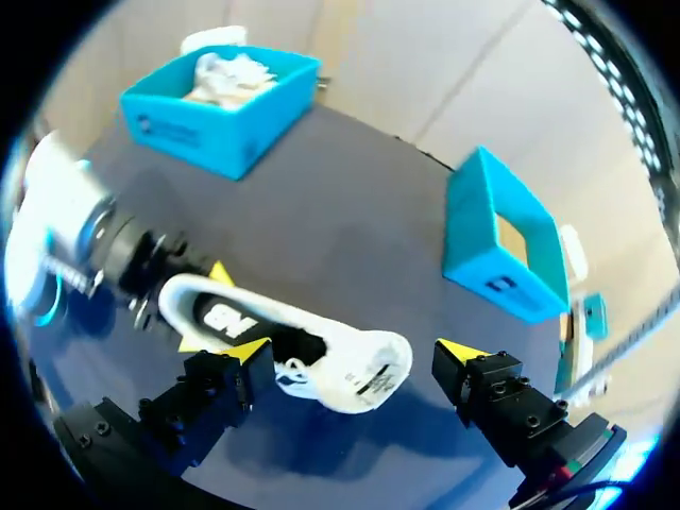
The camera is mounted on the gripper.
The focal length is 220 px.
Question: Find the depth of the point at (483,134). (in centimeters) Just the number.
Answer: 137.6

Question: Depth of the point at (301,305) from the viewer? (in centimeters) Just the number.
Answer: 30.3

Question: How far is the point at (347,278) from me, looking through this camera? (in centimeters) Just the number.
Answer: 34.1

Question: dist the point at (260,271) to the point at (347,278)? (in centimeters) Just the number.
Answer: 13.1

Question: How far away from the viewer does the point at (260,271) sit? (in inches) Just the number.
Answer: 11.8

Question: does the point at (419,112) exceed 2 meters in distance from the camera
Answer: no

